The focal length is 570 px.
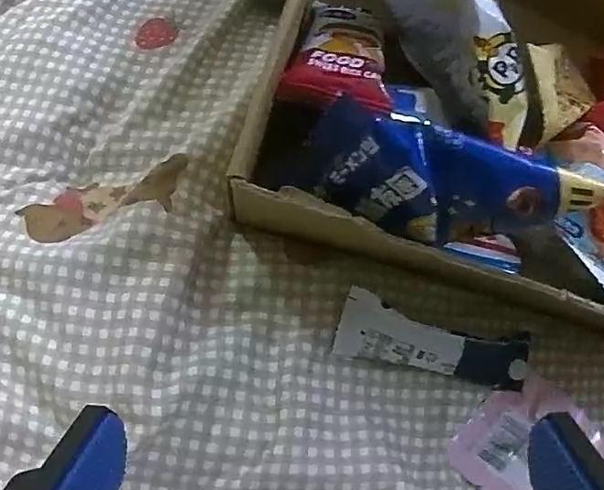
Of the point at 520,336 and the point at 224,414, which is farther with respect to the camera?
the point at 520,336

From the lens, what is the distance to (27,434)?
191 millimetres

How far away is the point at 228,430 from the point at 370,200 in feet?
0.338

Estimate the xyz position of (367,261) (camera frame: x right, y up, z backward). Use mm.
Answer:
(29, -7, -250)

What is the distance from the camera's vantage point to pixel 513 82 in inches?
8.46

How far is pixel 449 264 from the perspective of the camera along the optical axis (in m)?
0.183

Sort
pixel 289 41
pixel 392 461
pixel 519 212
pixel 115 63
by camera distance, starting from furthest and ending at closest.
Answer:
pixel 115 63
pixel 392 461
pixel 289 41
pixel 519 212

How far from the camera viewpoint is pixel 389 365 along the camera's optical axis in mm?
235

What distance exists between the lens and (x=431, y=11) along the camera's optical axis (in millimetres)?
216

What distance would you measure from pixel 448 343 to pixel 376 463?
59mm

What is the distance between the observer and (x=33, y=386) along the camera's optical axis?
199 millimetres

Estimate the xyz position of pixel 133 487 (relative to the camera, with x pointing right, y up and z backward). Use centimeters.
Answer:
(-6.3, -9.0, -19.0)

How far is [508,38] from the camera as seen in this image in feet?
0.699

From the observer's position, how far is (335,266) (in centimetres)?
24.8

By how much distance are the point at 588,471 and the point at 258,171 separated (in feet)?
0.554

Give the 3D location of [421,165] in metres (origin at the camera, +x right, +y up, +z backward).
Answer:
(0.034, 0.023, -0.158)

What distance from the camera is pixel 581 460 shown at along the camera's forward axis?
86mm

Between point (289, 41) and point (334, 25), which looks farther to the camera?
point (334, 25)

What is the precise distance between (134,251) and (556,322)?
0.200 metres

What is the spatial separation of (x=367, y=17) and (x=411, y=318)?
14.3 centimetres

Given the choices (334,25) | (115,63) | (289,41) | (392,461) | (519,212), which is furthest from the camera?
(115,63)

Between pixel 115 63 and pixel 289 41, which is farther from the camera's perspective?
pixel 115 63

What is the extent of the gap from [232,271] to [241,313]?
0.064 ft
